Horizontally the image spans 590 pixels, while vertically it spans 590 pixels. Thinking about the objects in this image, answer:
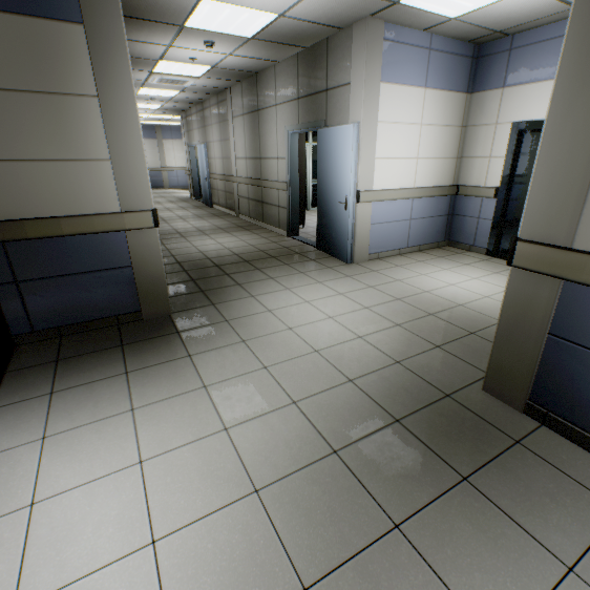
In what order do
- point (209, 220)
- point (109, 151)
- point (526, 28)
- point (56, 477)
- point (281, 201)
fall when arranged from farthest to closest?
point (209, 220) → point (281, 201) → point (526, 28) → point (109, 151) → point (56, 477)

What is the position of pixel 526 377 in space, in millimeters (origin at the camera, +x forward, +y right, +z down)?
(2164, 1517, 538)

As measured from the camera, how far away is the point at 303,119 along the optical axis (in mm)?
6007

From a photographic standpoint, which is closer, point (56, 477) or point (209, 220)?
point (56, 477)

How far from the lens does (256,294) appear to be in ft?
14.1

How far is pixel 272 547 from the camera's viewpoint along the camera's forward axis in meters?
1.51

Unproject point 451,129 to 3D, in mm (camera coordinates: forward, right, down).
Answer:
(5617, 2668, -2811)

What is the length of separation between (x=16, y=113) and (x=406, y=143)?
4.82m

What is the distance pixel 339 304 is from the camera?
396cm

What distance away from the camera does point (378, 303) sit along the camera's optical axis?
13.0 ft

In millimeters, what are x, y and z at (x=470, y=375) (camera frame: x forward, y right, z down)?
(2647, 1404, 638)

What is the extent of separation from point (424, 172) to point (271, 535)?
18.6 ft

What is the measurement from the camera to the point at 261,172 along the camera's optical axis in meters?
7.99

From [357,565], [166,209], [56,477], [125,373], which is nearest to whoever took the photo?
[357,565]

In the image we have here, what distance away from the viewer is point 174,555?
1490 millimetres

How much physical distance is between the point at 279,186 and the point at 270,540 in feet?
21.8

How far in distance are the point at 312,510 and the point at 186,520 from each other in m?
0.61

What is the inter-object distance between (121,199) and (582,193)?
348cm

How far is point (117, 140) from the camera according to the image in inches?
119

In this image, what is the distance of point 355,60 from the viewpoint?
4.58 m

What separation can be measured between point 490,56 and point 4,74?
6234 millimetres

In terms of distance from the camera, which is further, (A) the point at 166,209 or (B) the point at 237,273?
(A) the point at 166,209
